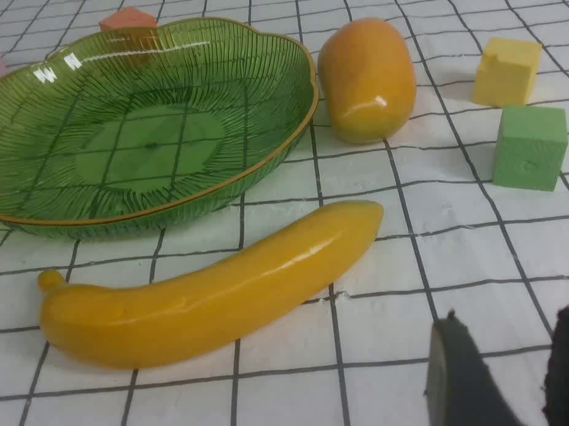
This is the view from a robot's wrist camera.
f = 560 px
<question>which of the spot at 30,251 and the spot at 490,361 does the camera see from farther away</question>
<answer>the spot at 30,251</answer>
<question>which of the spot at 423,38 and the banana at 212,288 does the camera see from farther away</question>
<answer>the spot at 423,38</answer>
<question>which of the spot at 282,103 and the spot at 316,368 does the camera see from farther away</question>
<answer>the spot at 282,103</answer>
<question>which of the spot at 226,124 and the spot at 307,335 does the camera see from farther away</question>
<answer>the spot at 226,124</answer>
